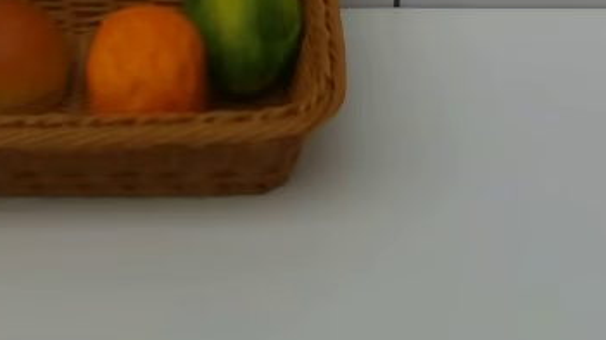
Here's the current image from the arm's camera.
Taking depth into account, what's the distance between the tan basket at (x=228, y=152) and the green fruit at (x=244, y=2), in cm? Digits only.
9.0
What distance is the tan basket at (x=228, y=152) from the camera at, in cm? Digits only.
50.0
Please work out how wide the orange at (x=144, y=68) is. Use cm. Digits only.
5.5
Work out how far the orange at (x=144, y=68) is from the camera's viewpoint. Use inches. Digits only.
19.4
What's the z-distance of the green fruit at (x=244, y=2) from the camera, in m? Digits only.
0.537
